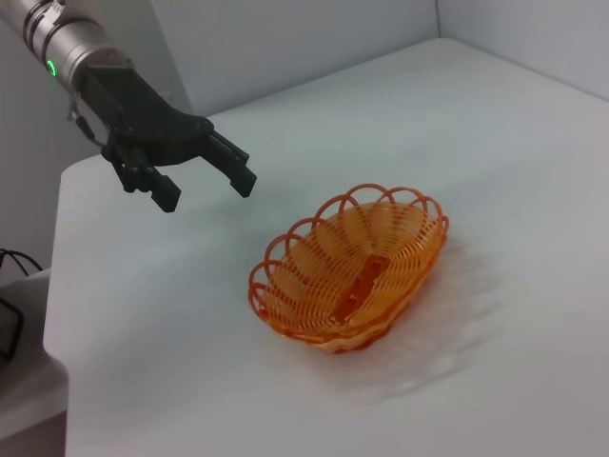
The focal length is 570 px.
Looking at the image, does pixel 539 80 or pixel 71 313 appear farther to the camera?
pixel 539 80

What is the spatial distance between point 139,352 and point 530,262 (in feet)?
0.980

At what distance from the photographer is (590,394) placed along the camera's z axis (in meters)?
0.321

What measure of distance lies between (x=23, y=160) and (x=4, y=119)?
0.080 metres

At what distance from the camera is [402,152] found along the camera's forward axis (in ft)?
1.973

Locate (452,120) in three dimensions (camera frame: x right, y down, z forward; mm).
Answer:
(155, -120, 635)

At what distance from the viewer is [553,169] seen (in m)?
0.507

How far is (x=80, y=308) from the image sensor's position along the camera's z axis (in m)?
0.513

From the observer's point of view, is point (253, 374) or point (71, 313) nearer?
point (253, 374)

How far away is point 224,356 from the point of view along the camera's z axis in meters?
0.415

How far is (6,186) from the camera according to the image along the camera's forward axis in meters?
1.077

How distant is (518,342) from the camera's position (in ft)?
1.189

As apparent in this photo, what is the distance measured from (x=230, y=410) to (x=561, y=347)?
209 mm

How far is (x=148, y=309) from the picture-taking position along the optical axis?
0.485m

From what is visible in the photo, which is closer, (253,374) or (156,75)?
(253,374)

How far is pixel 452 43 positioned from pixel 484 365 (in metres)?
0.601

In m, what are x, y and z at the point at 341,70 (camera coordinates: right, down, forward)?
(0.045, -0.237, 0.860)

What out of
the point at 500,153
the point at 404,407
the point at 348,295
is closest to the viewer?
the point at 404,407

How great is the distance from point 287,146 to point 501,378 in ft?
1.364

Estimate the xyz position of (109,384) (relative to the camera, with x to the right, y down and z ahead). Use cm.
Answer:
(-14.7, 11.3, 42.4)

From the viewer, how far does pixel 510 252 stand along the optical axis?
1.416ft

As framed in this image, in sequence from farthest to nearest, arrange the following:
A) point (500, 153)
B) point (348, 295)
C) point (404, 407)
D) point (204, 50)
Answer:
point (204, 50), point (500, 153), point (348, 295), point (404, 407)

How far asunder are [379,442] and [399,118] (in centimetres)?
43.0
